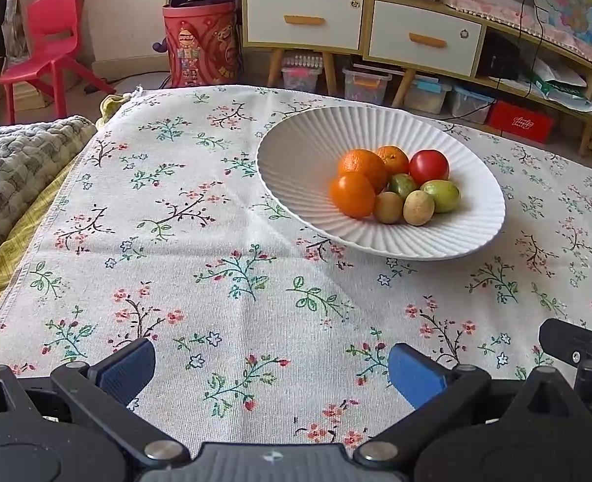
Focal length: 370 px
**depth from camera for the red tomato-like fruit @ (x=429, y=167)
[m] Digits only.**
0.296

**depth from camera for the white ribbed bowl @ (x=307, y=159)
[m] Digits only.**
0.316

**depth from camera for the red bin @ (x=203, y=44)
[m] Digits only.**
1.077

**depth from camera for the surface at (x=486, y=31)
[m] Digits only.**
0.967

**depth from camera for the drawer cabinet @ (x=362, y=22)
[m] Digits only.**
0.986

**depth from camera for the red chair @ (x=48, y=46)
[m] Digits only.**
1.008

